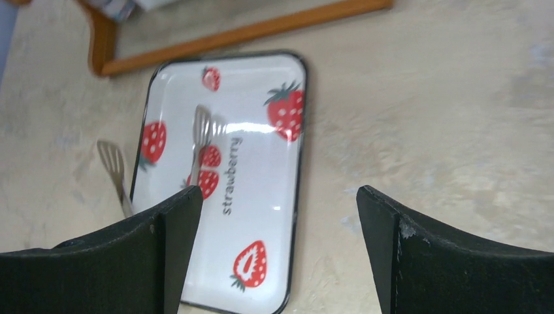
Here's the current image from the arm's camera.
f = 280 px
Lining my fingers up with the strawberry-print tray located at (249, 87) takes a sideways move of 4.6 centimetres left.
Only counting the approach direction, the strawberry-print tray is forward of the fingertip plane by 26.0 centimetres.
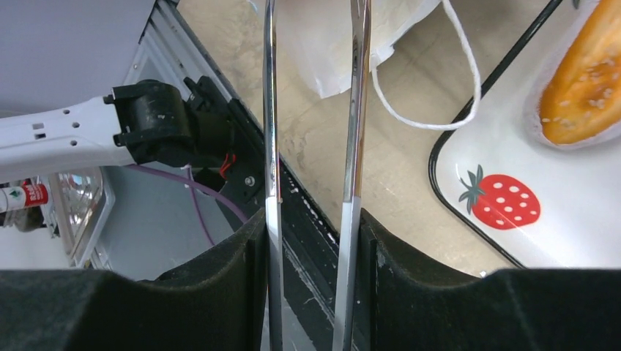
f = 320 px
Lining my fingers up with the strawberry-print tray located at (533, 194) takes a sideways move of 17.7 centimetres right.
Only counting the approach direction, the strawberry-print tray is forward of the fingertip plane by 6.8 centimetres.
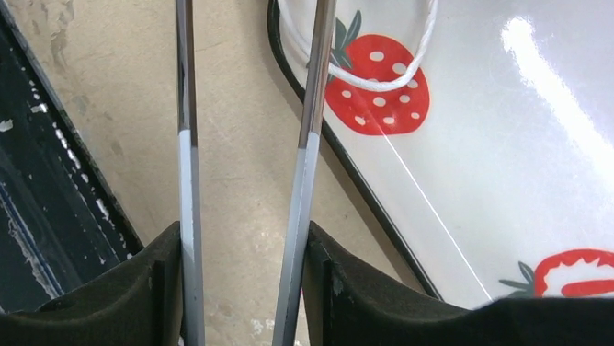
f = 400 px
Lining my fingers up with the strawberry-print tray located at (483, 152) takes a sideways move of 10.9 centimetres right.
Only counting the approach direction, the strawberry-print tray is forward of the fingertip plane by 4.4 centimetres.
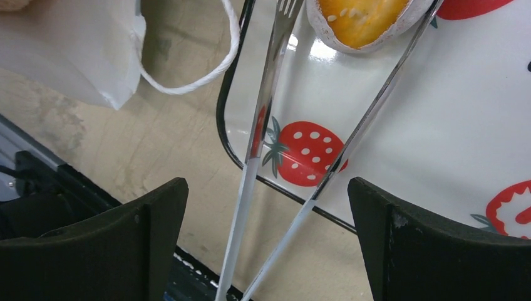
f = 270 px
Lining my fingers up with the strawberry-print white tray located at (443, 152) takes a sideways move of 10.4 centimetres right.
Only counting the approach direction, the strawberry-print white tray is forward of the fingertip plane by 1.8 centimetres.
